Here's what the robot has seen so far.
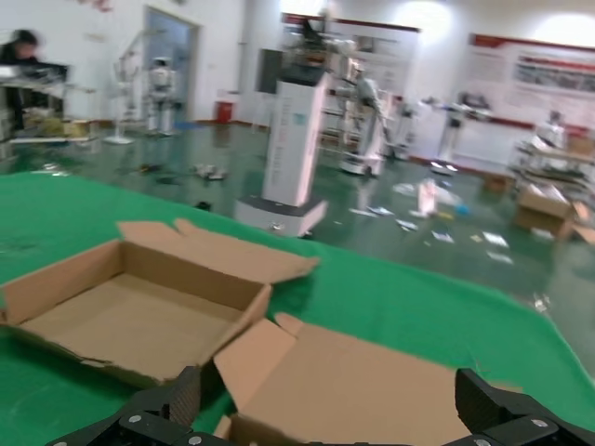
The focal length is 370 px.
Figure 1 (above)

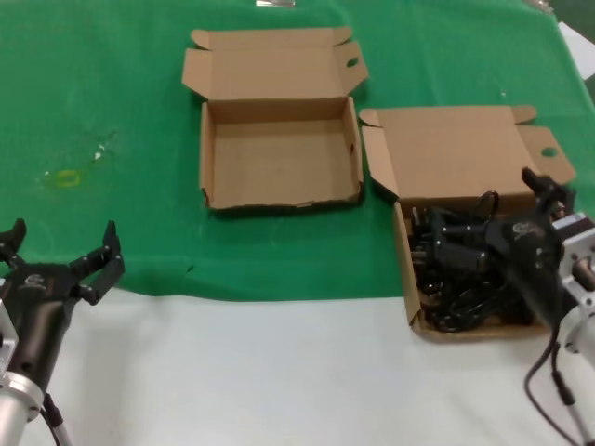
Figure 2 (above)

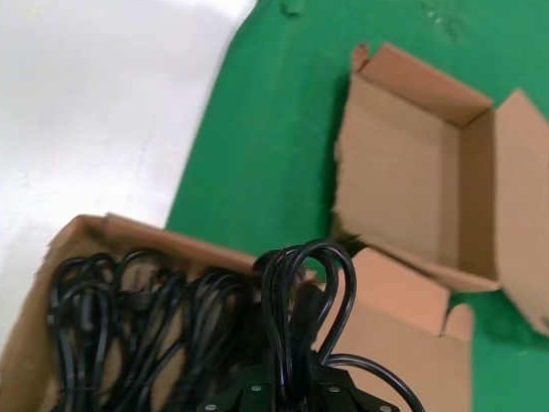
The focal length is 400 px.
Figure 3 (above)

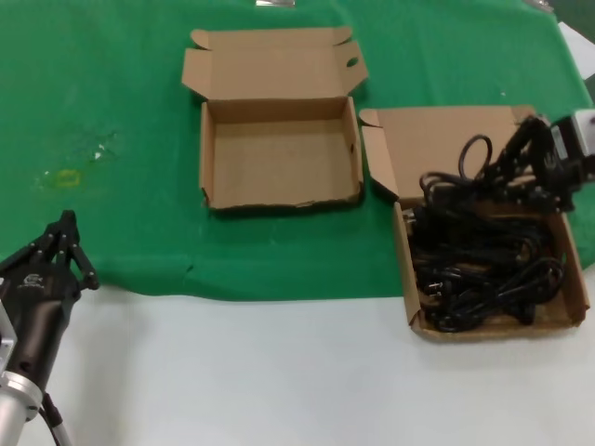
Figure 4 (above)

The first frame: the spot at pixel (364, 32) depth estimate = 20.2 ft
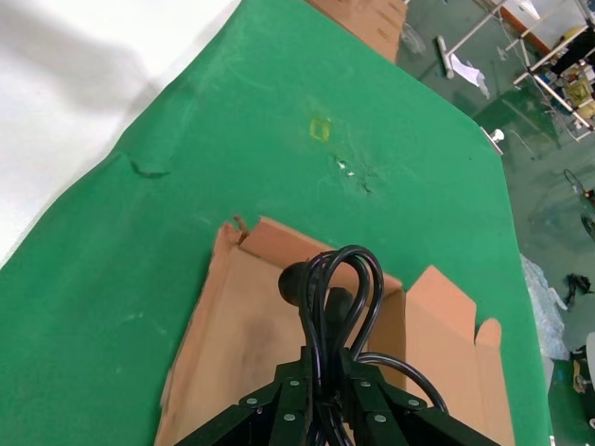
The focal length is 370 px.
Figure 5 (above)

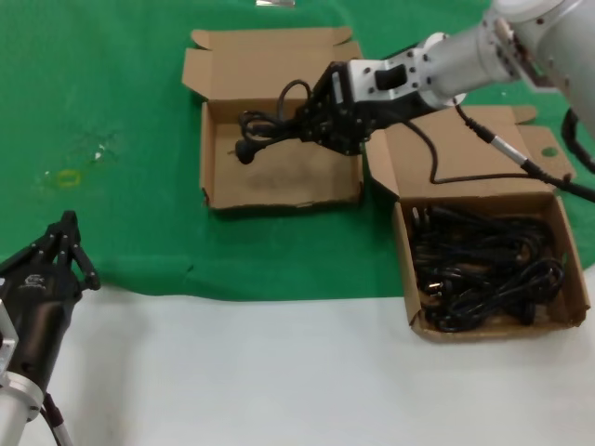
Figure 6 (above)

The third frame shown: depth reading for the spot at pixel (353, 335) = 1.1 ft
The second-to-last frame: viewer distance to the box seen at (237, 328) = 1.1 ft
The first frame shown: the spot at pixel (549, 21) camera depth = 18.1 ft
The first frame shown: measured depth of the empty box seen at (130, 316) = 1.5 ft
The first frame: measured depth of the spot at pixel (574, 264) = 11.1 ft
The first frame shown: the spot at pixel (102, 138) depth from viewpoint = 17.2 ft
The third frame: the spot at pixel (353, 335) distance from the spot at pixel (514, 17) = 2.2 ft
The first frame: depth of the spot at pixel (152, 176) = 13.1 ft
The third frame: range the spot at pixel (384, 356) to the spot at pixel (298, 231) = 0.5 ft
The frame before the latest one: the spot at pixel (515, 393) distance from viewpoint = 1.6 ft
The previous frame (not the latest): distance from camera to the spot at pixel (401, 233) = 1.7 ft
